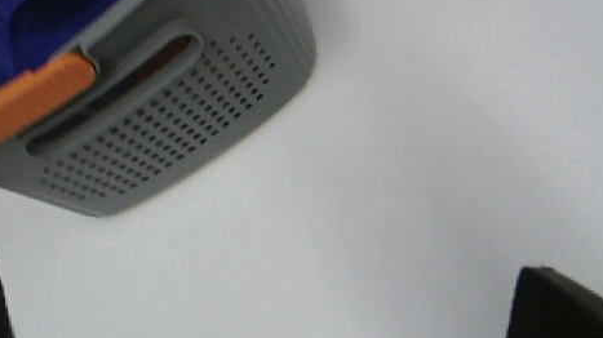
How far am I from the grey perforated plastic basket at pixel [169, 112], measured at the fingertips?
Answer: Approximately 29.6 centimeters.
